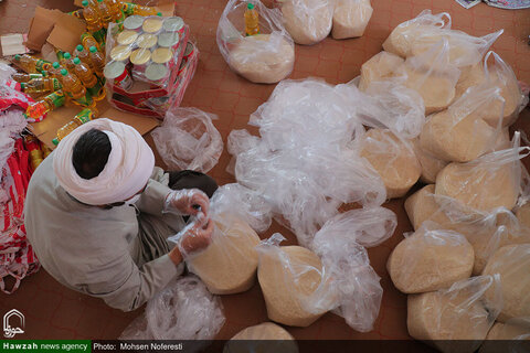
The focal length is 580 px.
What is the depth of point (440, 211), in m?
2.06
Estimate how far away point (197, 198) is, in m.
1.88
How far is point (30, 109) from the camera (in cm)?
236.2
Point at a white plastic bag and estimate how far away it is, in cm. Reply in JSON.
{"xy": [179, 313], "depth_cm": 194.4}
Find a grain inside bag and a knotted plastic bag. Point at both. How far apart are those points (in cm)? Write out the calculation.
Grain inside bag: at (288, 281), depth: about 188.4 cm
Knotted plastic bag: at (231, 241), depth: about 194.5 cm
Difference across the image: about 22.9 cm
Depth difference = 194.5 - 188.4 = 6.1 cm
Straight-line distance = sqrt(difference across the image^2 + depth difference^2) = sqrt(22.9^2 + 6.1^2) = 23.7 cm
